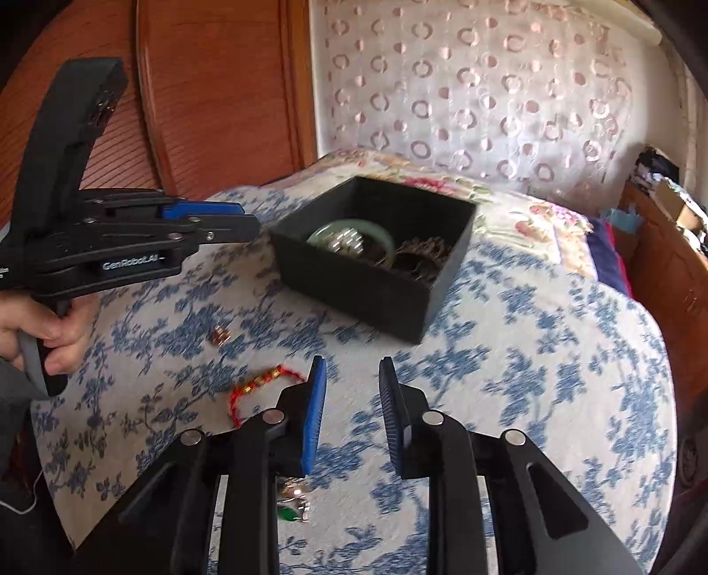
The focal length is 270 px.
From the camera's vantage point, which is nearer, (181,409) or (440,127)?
(181,409)

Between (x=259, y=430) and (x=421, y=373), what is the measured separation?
4.74 inches

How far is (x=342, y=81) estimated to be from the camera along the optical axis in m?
1.627

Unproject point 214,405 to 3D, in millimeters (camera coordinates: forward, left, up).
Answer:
(152, 91, -70)

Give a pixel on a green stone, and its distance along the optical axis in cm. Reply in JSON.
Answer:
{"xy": [294, 504], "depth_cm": 11.0}

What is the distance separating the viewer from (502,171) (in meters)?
1.580

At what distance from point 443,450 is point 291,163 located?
141.4 centimetres

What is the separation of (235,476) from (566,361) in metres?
0.220

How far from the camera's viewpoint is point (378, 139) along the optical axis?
6.133 feet

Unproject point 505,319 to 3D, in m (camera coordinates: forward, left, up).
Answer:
(0.192, -0.121, -0.017)

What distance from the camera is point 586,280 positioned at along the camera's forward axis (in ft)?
0.710

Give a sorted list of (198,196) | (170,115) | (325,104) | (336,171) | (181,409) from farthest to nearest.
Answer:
(325,104)
(336,171)
(198,196)
(170,115)
(181,409)

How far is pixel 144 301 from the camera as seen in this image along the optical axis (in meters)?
0.226

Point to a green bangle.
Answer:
[350,232]

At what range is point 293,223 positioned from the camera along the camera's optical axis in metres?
0.209

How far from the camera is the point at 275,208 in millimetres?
342

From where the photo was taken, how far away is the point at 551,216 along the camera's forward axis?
2.963ft

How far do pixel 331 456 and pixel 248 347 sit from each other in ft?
0.322

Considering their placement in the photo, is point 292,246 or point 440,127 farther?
point 440,127
